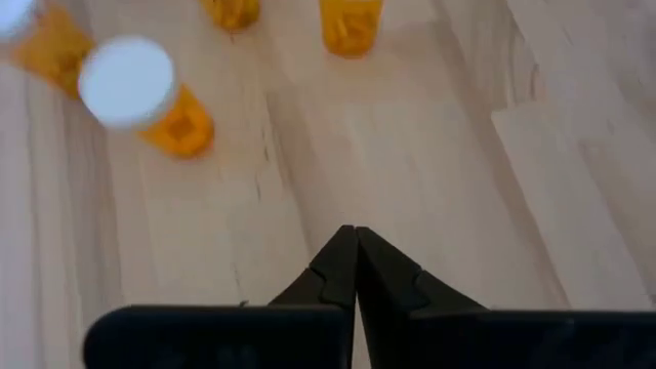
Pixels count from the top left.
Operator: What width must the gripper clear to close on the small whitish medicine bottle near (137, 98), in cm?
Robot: roughly 4 centimeters
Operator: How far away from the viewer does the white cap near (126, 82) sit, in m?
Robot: Roughly 0.16 meters from the viewpoint.
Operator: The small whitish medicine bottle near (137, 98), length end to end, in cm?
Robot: 7 centimeters or so.
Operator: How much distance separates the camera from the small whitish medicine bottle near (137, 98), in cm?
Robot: Approximately 16 centimeters.
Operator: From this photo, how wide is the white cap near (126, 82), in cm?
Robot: The white cap near (126, 82): about 5 centimeters.
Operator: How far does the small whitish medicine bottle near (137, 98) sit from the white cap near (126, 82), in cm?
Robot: Estimated: 1 centimeter.
